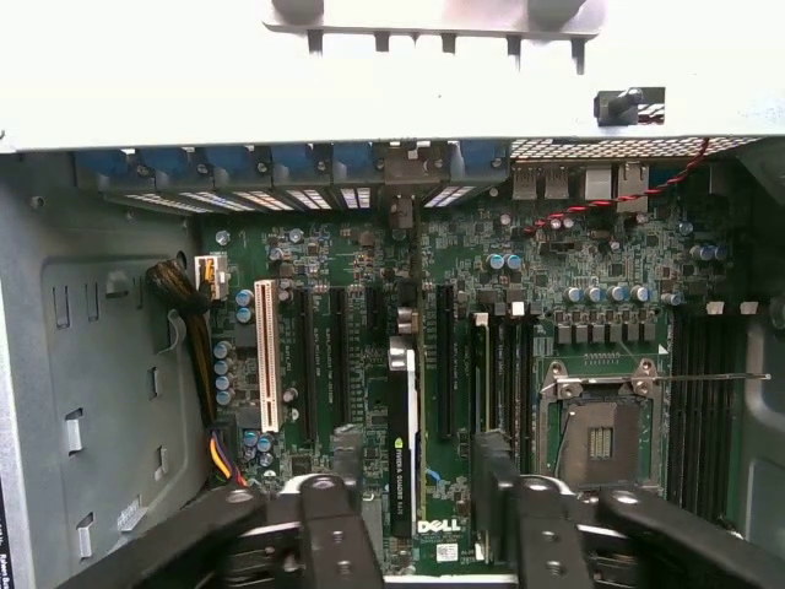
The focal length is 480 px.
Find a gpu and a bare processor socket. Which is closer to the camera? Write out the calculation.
Gpu: at (401, 473), depth ≈ 22.1 cm
Bare processor socket: at (597, 436), depth ≈ 29.4 cm
Compare the depths: 22.1 < 29.4
Answer: gpu
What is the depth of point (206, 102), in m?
0.124
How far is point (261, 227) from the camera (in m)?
0.275
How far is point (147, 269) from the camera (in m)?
0.219
